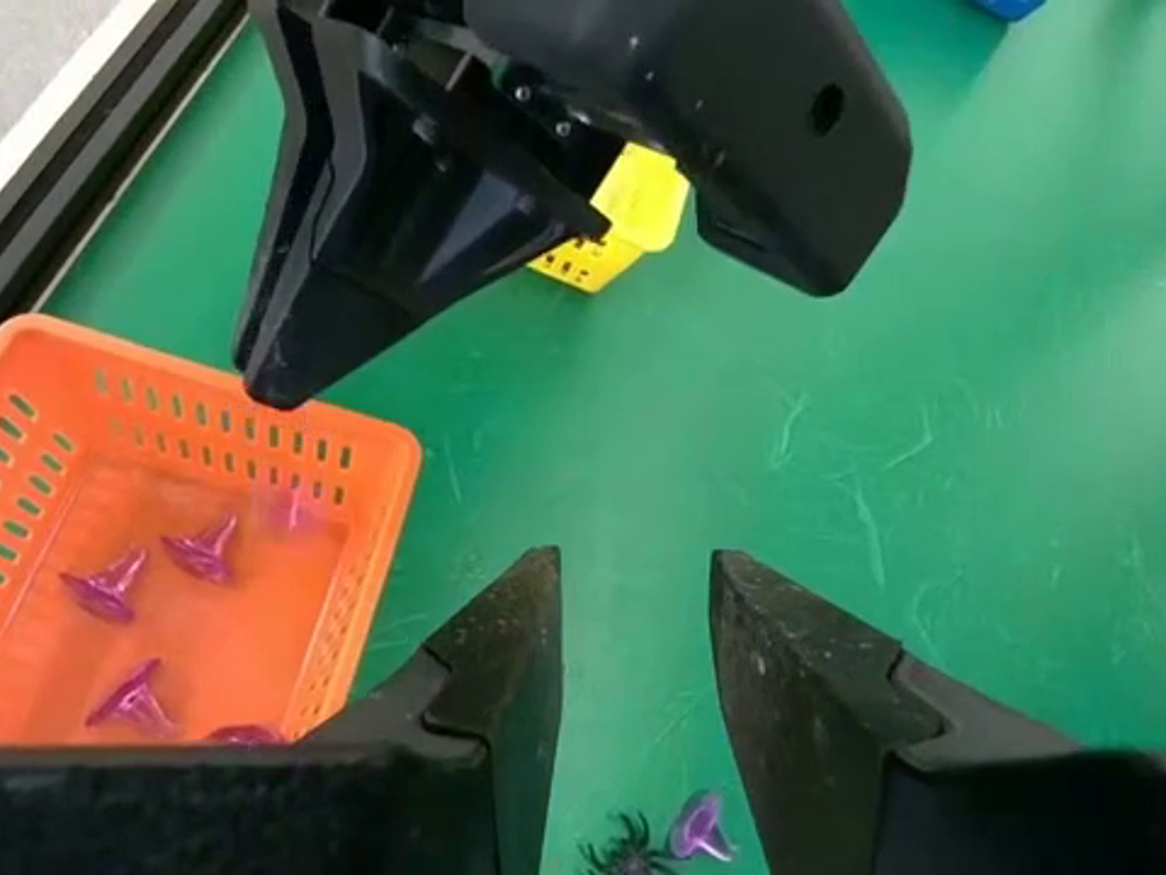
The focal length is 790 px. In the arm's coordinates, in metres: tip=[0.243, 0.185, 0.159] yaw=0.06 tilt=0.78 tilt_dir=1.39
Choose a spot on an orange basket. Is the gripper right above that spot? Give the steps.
Orange basket: at (100, 448)
Where the gripper would land: (486, 696)
Error right in the picture ≈ -0.125 m
Error up in the picture ≈ 0.069 m
Picture right, in the arm's axes = (cos(yaw), sin(yaw)) = (cos(0.06), sin(0.06)) = (0.998, 0.060)
Picture up, in the arm's axes = (-sin(yaw), cos(yaw)) = (-0.060, 0.998)
Move = error right · picture right + error up · picture up = -0.125 · (0.998, 0.060) + 0.069 · (-0.060, 0.998) = (-0.129, 0.061) m
Target = tip + move = (0.243, 0.185) + (-0.129, 0.061) = (0.114, 0.246) m
Distance to move = √((-0.129)² + 0.061²) = 0.143 m
Lined up (within 0.02 m)? 0.143 ≥ 0.02, so no
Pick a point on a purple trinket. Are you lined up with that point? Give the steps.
Purple trinket: at (693, 834)
Where the gripper would land: (486, 696)
Error right in the picture ≈ 0.071 m
Error up in the picture ≈ -0.041 m
Picture right, in the arm's axes = (cos(yaw), sin(yaw)) = (cos(0.06), sin(0.06)) = (0.998, 0.060)
Picture up, in the arm's axes = (-sin(yaw), cos(yaw)) = (-0.060, 0.998)
Move = error right · picture right + error up · picture up = 0.071 · (0.998, 0.060) + (-0.041) · (-0.060, 0.998) = (0.073, -0.037) m
Target = tip + move = (0.243, 0.185) + (0.073, -0.037) = (0.316, 0.148) m
Distance to move = √(0.073² + (-0.037)²) = 0.082 m
Lined up (within 0.02 m)? 0.082 ≥ 0.02, so no
